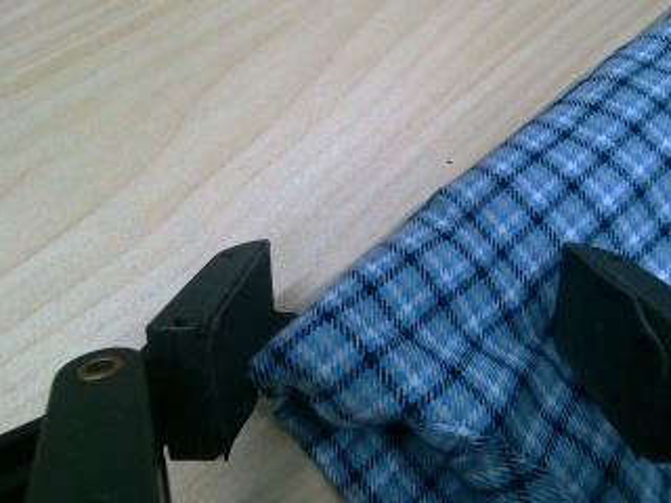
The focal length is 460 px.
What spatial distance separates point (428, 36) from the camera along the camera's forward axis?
0.14 meters

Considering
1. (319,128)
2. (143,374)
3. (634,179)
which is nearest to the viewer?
(143,374)

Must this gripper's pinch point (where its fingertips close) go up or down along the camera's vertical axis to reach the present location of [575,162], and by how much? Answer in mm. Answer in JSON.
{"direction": "up", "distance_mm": 29}

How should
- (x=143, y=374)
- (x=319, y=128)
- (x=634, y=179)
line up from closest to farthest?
1. (x=143, y=374)
2. (x=634, y=179)
3. (x=319, y=128)

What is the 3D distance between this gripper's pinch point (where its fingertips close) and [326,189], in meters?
0.04

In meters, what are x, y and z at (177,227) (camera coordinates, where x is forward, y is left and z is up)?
(0.121, 0.040, 0.006)

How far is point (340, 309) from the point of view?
80 mm

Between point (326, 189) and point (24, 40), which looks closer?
point (326, 189)

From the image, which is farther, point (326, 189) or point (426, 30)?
point (426, 30)

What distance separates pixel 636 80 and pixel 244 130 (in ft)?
0.35

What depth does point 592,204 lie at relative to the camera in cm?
9.2

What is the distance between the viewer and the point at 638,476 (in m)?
0.07

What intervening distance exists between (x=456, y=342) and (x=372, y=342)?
0.051 feet

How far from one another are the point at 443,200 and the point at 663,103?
70 millimetres

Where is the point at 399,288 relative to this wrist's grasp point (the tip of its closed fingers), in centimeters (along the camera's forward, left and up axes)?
(-3.0, 0.9, 0.1)

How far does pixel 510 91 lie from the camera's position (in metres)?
0.13

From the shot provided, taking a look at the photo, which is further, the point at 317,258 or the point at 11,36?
the point at 11,36

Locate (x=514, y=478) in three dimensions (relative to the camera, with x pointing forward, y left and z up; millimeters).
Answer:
(74, -30, -38)

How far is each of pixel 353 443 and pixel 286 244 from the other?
0.05 meters

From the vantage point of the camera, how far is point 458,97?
133 mm

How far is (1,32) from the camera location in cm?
15.0

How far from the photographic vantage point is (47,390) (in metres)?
0.11

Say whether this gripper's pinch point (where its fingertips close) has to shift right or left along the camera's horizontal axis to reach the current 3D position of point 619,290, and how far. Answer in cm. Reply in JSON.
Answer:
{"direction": "right", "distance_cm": 2.6}

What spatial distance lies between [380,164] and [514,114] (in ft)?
0.14

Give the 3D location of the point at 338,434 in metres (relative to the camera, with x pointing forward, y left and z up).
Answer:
(0.097, -0.001, -0.039)

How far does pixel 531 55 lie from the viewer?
13.9cm

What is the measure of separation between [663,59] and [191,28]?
5.45 inches
